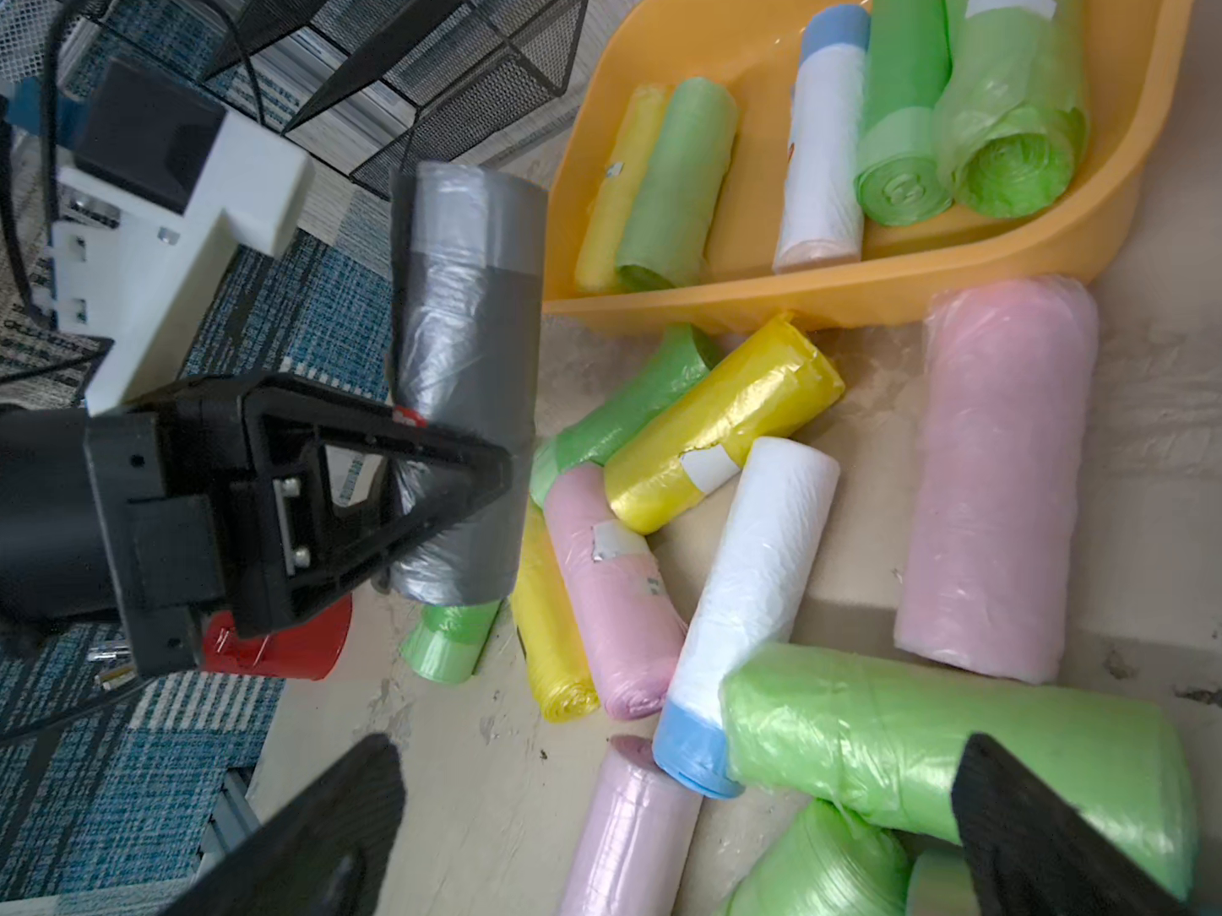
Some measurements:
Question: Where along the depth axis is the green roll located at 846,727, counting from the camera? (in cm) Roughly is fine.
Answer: 20

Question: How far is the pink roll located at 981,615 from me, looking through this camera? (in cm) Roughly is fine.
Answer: 19

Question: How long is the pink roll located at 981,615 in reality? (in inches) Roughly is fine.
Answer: 5

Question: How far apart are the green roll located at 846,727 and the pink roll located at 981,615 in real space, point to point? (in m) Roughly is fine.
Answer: 0.06

